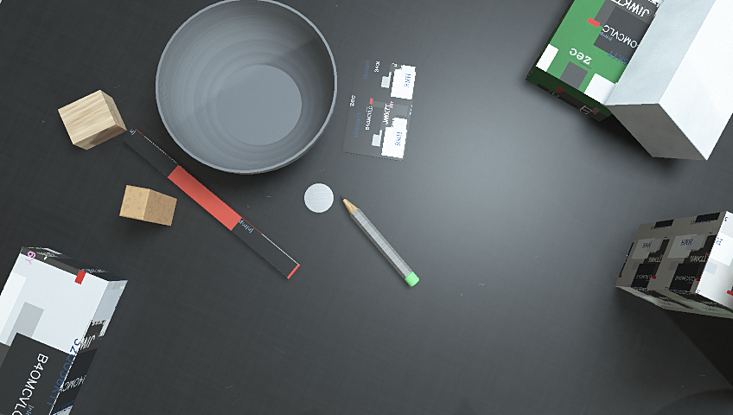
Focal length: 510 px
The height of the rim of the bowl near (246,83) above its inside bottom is 2.1 inches.
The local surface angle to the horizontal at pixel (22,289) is 0 deg.
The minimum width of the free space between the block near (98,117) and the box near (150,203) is 2.5 inches.
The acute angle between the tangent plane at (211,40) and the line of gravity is 31 deg.
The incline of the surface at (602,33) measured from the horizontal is 0 deg.
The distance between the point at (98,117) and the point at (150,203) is 4.0 inches.
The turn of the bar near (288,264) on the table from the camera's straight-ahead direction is 52 deg.
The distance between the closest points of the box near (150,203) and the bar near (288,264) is 0.4 inches.
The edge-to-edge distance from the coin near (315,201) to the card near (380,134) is 1.3 inches.
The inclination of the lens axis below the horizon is 83 deg.
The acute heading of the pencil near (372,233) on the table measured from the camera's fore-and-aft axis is 41 deg.
